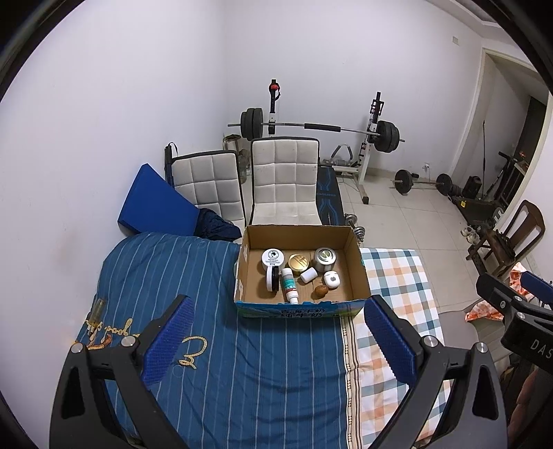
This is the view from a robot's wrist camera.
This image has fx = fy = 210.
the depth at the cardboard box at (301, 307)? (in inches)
18.5
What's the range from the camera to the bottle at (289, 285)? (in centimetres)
57.6
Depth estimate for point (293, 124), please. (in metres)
1.741
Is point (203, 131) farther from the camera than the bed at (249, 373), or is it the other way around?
point (203, 131)
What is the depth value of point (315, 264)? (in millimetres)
618
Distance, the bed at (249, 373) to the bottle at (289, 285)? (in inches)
10.5
